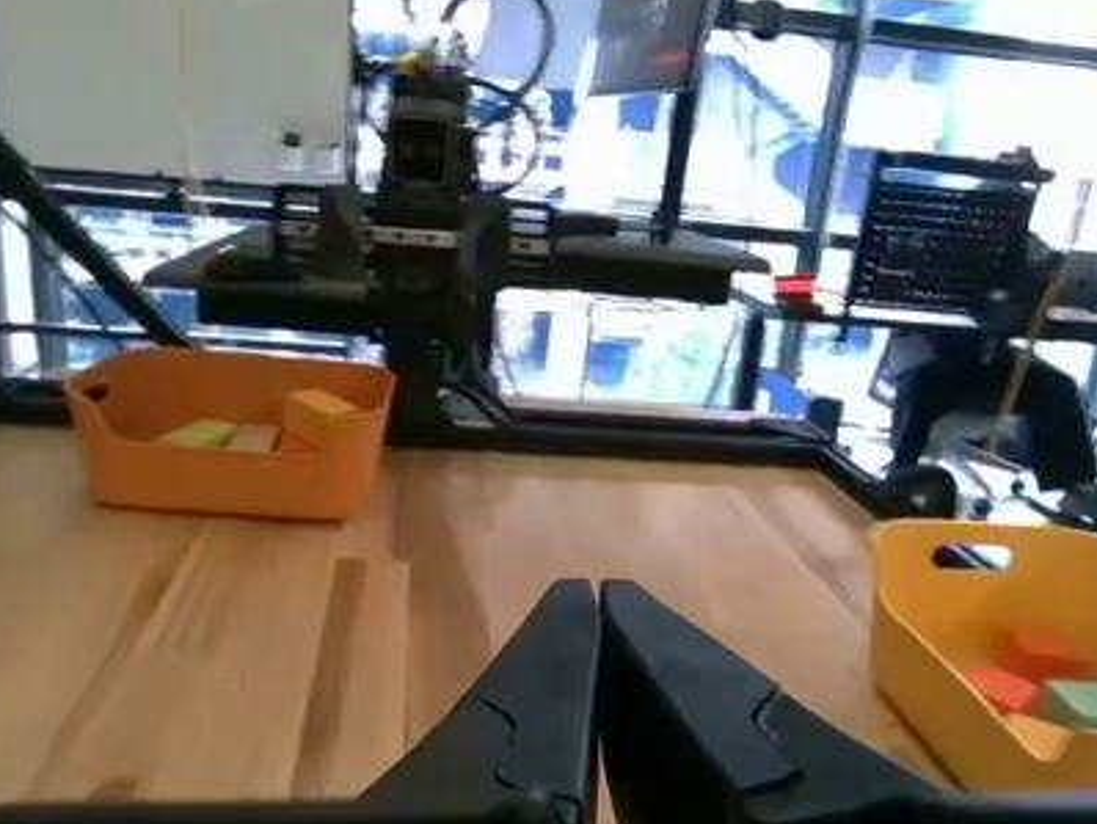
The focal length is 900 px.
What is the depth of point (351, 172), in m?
3.01
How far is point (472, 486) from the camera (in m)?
0.69
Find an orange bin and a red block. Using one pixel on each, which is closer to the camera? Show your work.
Orange bin: pixel (155, 389), depth ~ 66.5 cm
Red block: pixel (1037, 654), depth ~ 44.7 cm
Depths: 44.7 < 66.5
Closer: red block
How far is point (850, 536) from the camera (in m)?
0.67
